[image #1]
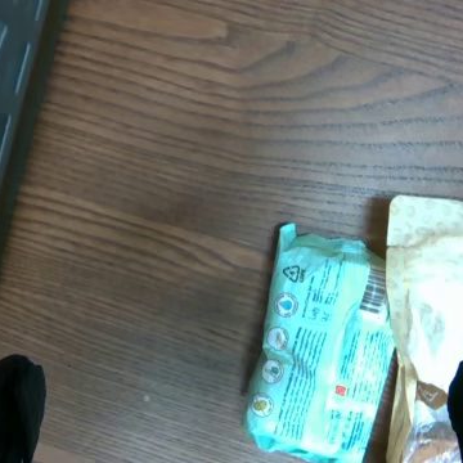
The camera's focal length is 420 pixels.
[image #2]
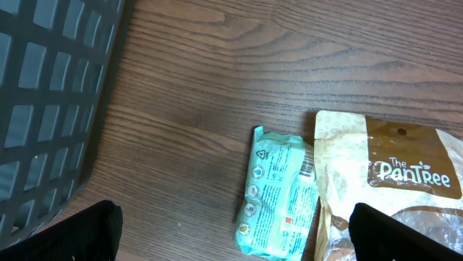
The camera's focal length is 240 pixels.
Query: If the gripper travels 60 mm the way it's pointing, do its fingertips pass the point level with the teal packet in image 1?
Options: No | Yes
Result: No
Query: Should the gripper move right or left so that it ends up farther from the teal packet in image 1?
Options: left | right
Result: left
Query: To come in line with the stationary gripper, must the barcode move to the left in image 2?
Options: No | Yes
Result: Yes
